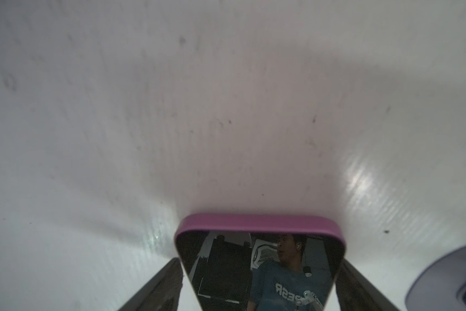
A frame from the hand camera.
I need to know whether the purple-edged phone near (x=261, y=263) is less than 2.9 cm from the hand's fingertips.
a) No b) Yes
b)
